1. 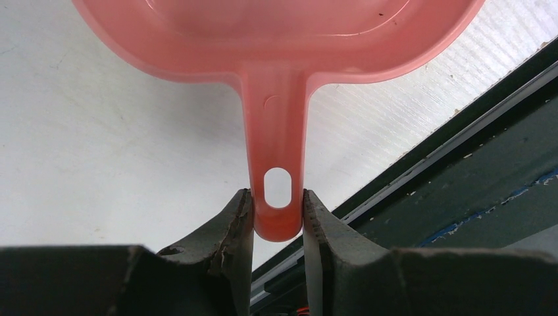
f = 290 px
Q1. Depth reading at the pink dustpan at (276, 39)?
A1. Roughly 12.2 cm.

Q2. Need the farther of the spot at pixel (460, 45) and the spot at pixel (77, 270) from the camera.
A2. The spot at pixel (460, 45) is farther.

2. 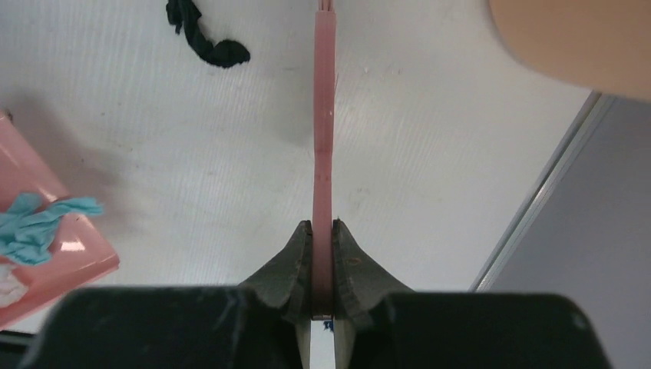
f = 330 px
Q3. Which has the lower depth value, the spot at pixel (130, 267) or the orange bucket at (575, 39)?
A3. The orange bucket at (575, 39) is in front.

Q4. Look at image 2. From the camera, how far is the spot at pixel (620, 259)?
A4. Looks like 33.3 cm.

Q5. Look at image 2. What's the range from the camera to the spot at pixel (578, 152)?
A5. Roughly 36.8 cm.

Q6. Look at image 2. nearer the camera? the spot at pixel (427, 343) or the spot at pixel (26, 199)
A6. It's the spot at pixel (427, 343).

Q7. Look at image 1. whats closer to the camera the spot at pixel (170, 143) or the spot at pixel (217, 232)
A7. The closer one is the spot at pixel (217, 232).

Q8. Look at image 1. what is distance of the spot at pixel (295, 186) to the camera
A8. Roughly 13.1 cm.

